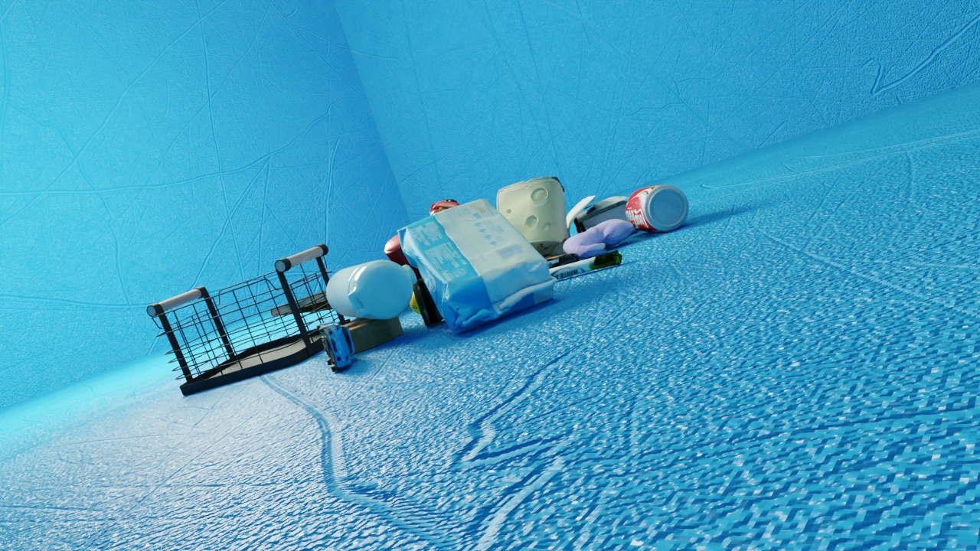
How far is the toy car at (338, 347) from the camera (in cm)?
74.6
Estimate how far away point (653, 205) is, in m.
0.960
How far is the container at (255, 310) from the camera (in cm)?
98.4
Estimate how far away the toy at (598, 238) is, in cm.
97.9
